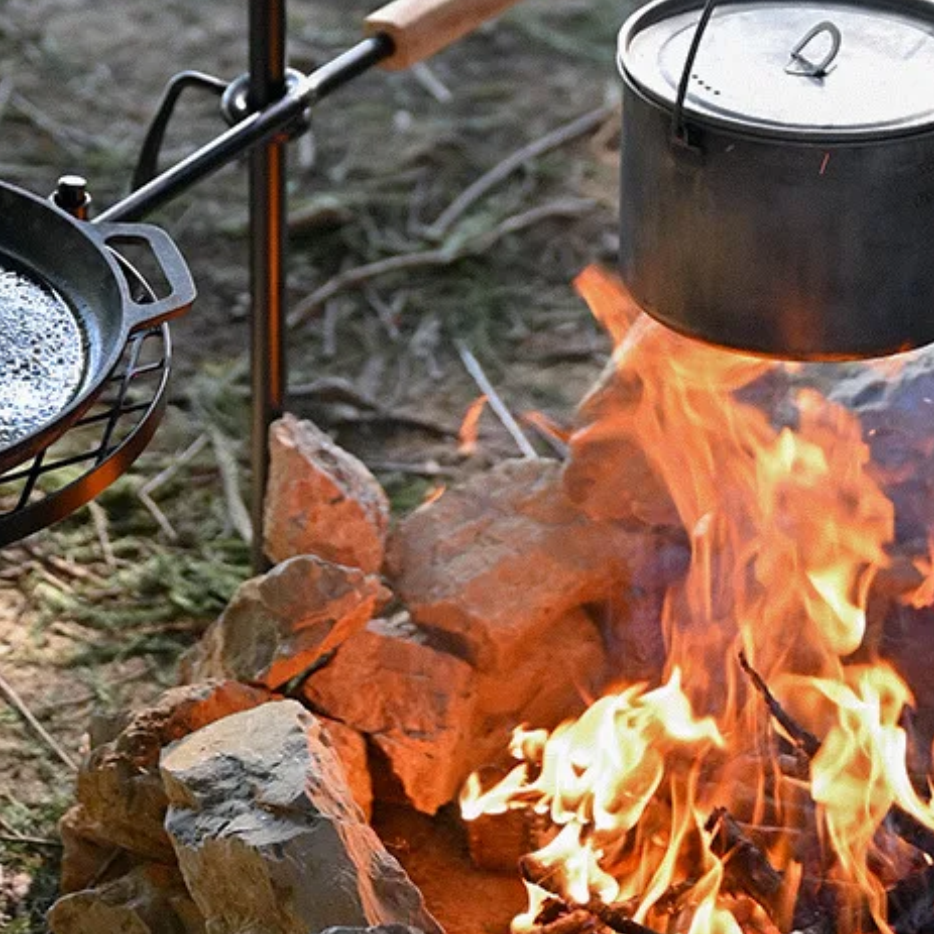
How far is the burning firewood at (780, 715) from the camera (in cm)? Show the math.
Endpoints: (738, 659), (817, 751)
Actual size ≈ 15.7 cm
Apparent size = √((817 − 738)² + (751 − 659)²) = 121 px
Focal length ≈ 2180 px
Distance from the camera = focal length × actual size ÷ apparent size = 2180 × 15.7 ÷ 121 = 282.9 cm
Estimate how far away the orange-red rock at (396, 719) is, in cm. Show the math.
Endpoints: (336, 648), (465, 779)
Actual size ≈ 24.7 cm
Apparent size = √((465 − 336)² + (779 − 648)²) = 184 px
Distance from the camera = focal length × actual size ÷ apparent size = 2180 × 24.7 ÷ 184 = 292.6 cm
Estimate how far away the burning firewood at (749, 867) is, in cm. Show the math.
Endpoints: (706, 822), (781, 924)
Actual size ≈ 15.7 cm
Apparent size = √((781 − 706)² + (924 − 822)²) = 127 px
Distance from the camera = focal length × actual size ÷ apparent size = 2180 × 15.7 ÷ 127 = 269.5 cm
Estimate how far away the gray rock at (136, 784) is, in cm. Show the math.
Endpoints: (216, 680), (109, 847)
Actual size ≈ 24.5 cm
Apparent size = √((216 − 109)² + (847 − 680)²) = 198 px
Distance from the camera = focal length × actual size ÷ apparent size = 2180 × 24.5 ÷ 198 = 269.7 cm
